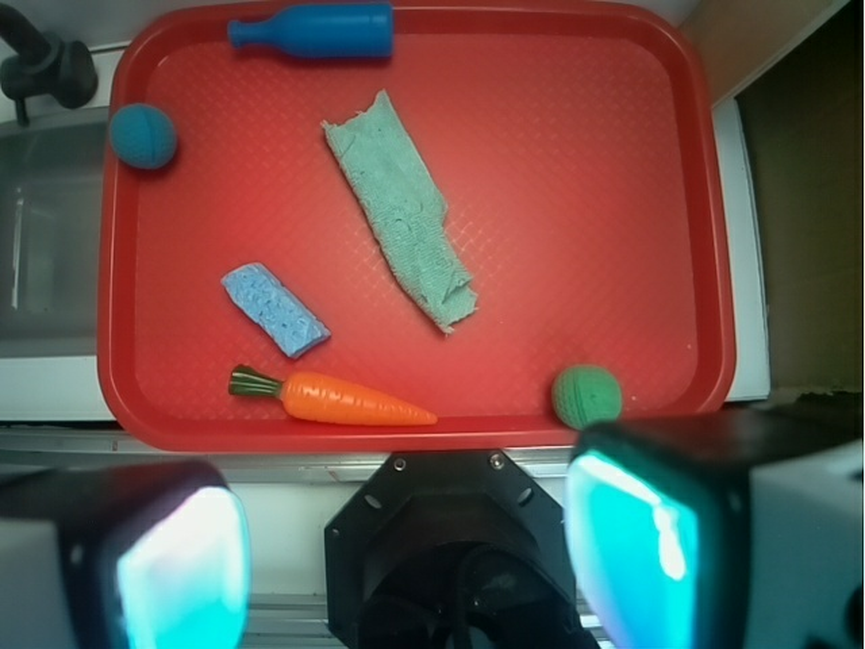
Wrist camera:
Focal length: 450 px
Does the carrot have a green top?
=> Yes, the orange carrot has a dark green top.
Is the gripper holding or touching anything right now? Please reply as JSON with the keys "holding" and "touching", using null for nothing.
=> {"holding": null, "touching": null}
What's the distance to the blue ball located at [145, 135] from the camera position? Roughly is fine.
=> About 27 cm from the camera.
6 cm of clearance, enough for the blue ball located at [145, 135]? Answer yes or no.
=> Yes.
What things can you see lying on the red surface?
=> Blue bottle, blue ball, green cloth strip, blue sponge-like piece, carrot, green ball
